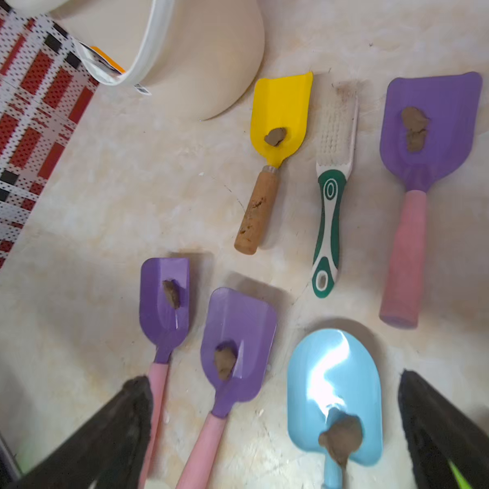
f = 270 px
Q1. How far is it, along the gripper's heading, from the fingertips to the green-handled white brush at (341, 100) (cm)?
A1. 25.8

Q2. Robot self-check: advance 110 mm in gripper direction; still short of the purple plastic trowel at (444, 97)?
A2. Yes.

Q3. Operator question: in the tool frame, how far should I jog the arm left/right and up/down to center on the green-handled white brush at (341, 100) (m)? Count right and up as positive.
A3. [+0.070, +0.082]

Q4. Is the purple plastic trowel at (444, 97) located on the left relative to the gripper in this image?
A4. No.

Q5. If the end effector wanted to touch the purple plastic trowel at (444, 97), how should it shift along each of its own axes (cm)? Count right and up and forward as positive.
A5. [+14.4, +8.5, +19.6]

